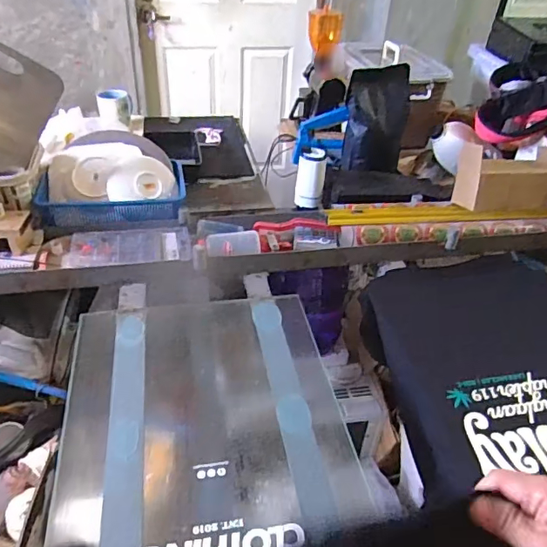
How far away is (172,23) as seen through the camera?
231.7 centimetres

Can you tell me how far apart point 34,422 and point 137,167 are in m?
0.745

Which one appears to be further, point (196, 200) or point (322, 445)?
point (196, 200)

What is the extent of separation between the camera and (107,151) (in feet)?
3.818

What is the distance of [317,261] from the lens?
108.2 cm

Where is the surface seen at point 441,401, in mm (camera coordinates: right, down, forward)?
(264, 201, 785)

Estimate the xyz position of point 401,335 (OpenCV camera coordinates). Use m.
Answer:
(0.230, 0.111, 0.892)

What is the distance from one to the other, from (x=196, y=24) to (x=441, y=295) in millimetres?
1946

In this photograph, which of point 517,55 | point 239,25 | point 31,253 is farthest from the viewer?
point 239,25

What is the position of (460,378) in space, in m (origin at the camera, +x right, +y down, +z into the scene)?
(0.306, 0.172, 0.817)

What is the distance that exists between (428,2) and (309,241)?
5.699 feet

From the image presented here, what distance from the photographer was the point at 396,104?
1272 mm

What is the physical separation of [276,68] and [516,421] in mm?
2155

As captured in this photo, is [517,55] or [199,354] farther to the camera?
[517,55]

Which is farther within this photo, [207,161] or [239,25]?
[239,25]

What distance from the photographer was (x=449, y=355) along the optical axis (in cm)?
85.1

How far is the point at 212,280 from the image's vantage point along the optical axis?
1015 mm

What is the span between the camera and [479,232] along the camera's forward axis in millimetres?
1132

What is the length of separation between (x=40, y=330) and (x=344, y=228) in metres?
0.834

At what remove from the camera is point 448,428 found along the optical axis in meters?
0.763

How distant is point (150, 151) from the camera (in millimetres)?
1202

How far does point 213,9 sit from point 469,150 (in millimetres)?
1681

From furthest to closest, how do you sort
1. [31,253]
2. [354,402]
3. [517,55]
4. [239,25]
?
[239,25], [517,55], [354,402], [31,253]
